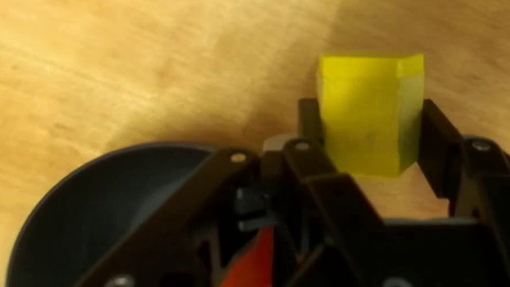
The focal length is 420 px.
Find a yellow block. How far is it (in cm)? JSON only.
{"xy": [366, 118], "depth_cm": 15.0}
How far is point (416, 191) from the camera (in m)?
0.28
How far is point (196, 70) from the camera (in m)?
0.27
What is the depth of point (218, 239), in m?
0.10
